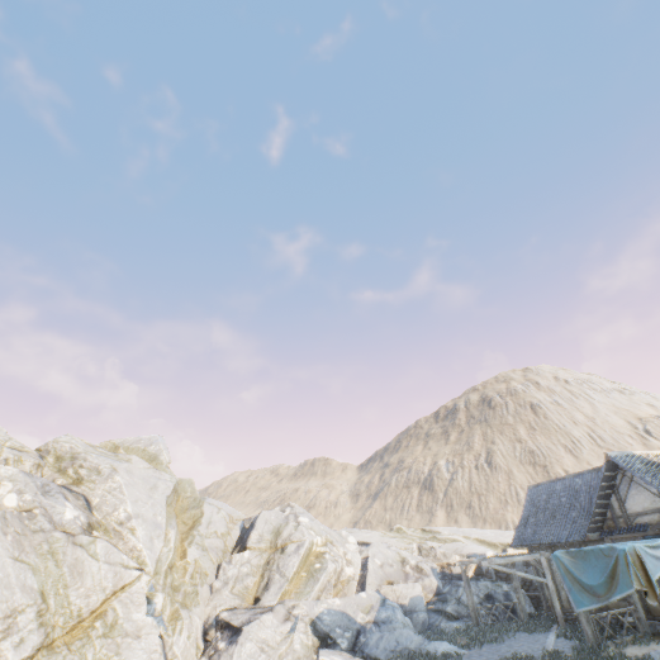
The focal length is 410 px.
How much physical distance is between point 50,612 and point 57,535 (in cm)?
292

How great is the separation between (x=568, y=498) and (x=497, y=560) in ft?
17.4

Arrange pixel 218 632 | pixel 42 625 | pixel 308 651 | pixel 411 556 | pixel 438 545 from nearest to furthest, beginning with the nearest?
pixel 42 625
pixel 308 651
pixel 218 632
pixel 411 556
pixel 438 545

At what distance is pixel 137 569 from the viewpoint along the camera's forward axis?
58.1 feet

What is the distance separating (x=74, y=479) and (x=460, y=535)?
3155 centimetres

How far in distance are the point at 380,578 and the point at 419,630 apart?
3.59 metres

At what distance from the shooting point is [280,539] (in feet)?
75.1

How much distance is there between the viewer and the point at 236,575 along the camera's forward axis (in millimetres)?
20477

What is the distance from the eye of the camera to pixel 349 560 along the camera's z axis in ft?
74.7

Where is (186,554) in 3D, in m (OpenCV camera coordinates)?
(-7.42, 11.86, 20.88)

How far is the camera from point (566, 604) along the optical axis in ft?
58.8

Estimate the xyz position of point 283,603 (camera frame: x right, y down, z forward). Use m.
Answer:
(-2.13, 12.86, 18.28)

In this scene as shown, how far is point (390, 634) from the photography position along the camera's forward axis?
16422 millimetres

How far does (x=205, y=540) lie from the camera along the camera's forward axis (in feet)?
74.6

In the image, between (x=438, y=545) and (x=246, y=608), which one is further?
(x=438, y=545)

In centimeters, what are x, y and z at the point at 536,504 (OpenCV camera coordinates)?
(1152, 983, 2151)

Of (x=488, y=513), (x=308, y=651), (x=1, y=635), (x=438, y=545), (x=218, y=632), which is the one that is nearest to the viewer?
(x=1, y=635)

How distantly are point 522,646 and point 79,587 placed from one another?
690 inches

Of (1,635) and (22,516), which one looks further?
(22,516)

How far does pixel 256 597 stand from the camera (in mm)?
19427

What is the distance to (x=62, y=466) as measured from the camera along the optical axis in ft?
70.5

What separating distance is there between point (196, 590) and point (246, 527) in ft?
22.1

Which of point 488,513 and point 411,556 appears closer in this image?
point 411,556
